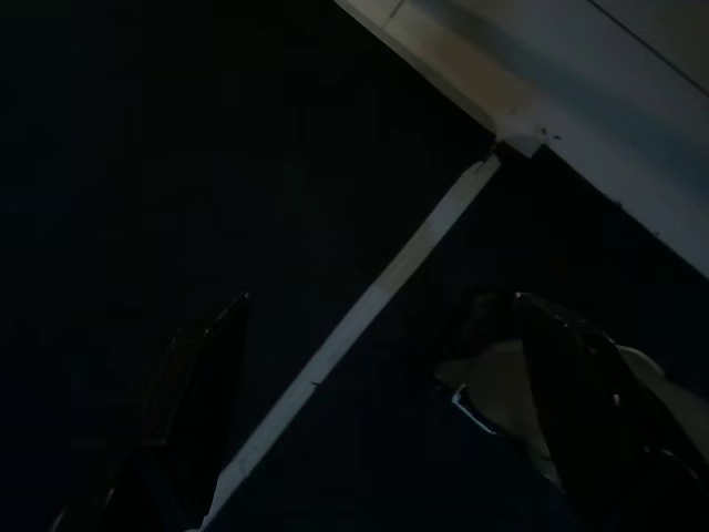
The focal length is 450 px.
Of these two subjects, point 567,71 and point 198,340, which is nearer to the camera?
point 198,340

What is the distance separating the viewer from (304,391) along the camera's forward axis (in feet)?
2.35

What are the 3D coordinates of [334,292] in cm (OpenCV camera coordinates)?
(-3.5, 4.3, 68.6)

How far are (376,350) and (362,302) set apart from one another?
80 millimetres

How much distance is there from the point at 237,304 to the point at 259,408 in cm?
65.4

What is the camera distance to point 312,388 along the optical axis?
714 millimetres

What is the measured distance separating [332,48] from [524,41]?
0.27 meters

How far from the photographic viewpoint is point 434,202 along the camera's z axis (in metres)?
0.66

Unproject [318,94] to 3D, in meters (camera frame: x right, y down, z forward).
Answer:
(-0.056, -0.246, 0.656)

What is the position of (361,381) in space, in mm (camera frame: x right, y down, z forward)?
(7, 185, 709)

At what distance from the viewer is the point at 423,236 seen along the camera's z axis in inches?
26.39

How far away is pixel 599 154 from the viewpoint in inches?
24.56

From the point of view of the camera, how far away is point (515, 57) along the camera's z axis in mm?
621

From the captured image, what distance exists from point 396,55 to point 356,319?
1.276 feet

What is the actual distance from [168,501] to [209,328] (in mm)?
30

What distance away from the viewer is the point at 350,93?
2.138 feet

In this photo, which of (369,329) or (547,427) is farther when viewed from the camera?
(369,329)

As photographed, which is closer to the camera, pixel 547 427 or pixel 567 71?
pixel 547 427

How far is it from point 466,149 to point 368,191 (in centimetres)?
15.3

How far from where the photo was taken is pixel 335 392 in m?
0.72

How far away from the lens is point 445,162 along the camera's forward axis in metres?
0.65
